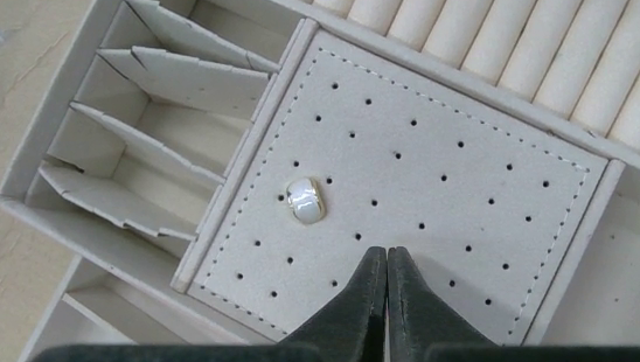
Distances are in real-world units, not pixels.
### Find the distance between the point at [140, 306] and the point at [223, 55].
approx. 13.1 centimetres

### Checking: how far is the point at [140, 306] from my camera right now?
approx. 24.6 centimetres

### Roughly how far is the point at [91, 174] from the point at [250, 213] in the actual scene?
approx. 7.4 centimetres

### What depth does the camera see the point at [250, 213] at?
approx. 16.7 centimetres

### How far is the point at [91, 174] from me, looking through this camera?
approx. 20.4 centimetres

### What depth would a depth sensor at the camera report for the point at [99, 224]?
approx. 19.1 centimetres

